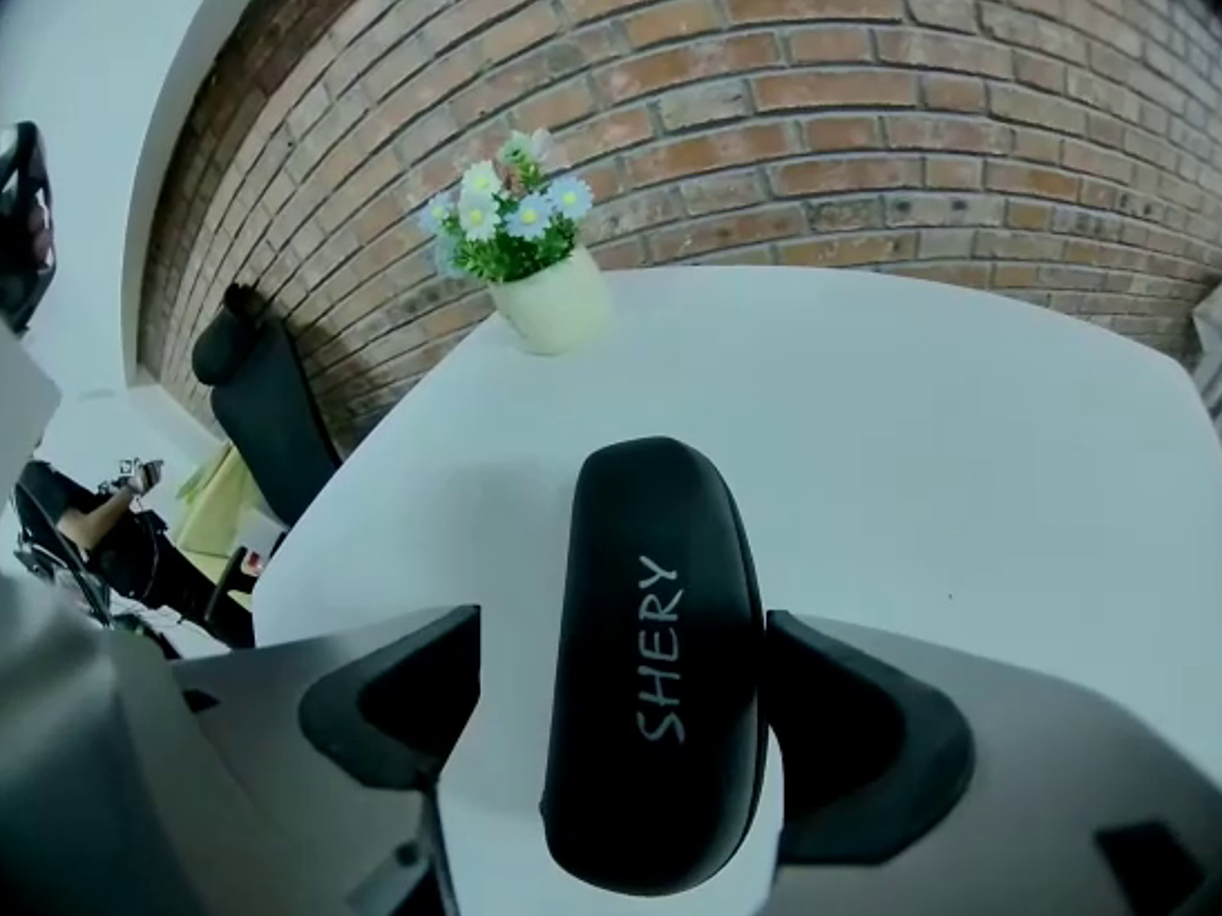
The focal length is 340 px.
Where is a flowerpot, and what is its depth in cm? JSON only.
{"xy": [557, 309], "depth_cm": 29.1}
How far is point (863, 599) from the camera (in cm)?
12.2
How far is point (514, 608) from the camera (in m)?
0.178
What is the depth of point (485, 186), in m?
0.219
